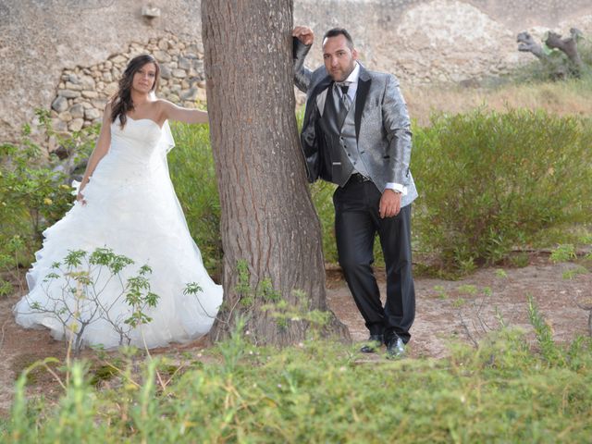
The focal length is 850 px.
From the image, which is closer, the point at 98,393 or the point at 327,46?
the point at 98,393

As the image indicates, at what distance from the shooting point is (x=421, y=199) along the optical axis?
24.1 feet

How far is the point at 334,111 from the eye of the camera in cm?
485

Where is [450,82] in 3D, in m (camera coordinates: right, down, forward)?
(3.38, -3.05, 18.69)

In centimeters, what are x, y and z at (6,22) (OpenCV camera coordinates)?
(-439, -303, 1295)

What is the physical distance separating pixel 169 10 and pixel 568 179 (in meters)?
9.49

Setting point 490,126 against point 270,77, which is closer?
point 270,77

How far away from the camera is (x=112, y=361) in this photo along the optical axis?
478 centimetres

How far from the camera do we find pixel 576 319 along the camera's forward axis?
586 cm

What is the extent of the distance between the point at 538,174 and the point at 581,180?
0.36 metres

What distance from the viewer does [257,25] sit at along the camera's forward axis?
4672mm

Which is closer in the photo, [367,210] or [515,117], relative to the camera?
[367,210]

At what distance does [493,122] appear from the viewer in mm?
7402

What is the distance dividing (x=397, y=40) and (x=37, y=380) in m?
15.3

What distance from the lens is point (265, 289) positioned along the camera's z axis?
15.6 ft

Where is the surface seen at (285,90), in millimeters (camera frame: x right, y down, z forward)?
(-60, -740, 4781)

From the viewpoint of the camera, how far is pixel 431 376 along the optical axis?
279cm

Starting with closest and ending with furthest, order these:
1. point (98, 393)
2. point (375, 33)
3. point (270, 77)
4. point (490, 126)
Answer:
point (98, 393) < point (270, 77) < point (490, 126) < point (375, 33)

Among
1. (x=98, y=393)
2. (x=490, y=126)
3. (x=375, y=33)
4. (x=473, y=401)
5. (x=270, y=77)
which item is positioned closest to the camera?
(x=473, y=401)

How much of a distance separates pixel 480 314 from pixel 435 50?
45.5 ft

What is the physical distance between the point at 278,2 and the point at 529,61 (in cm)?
1540

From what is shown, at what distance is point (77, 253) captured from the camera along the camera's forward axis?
5066 mm

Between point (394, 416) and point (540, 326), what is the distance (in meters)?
1.73
